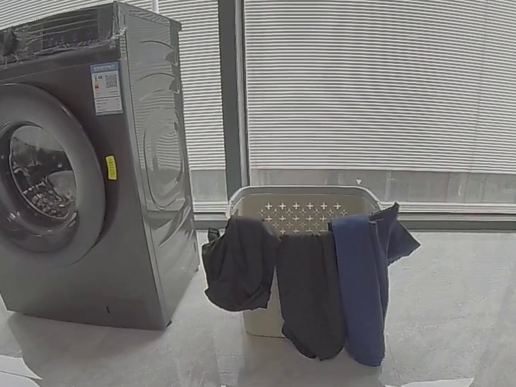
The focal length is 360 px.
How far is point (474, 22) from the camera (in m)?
1.257
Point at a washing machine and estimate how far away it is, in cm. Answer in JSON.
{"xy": [66, 106], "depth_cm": 67.0}
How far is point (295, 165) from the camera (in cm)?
154.3
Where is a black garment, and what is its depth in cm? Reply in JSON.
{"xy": [308, 260], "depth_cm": 79.6}
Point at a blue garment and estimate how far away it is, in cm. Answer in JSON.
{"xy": [367, 241], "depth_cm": 75.9}
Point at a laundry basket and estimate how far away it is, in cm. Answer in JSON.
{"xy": [294, 208], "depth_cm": 103.0}
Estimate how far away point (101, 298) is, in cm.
91.3
